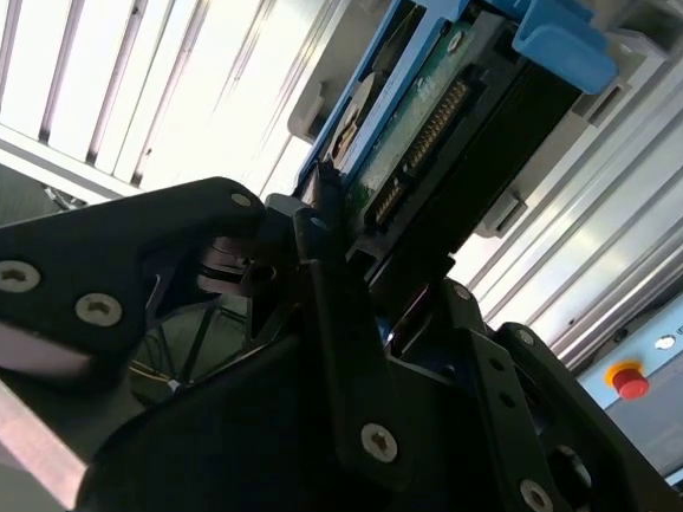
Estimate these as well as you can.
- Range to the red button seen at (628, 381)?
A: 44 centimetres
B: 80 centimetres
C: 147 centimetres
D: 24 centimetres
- A
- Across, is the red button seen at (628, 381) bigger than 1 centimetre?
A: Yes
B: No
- A
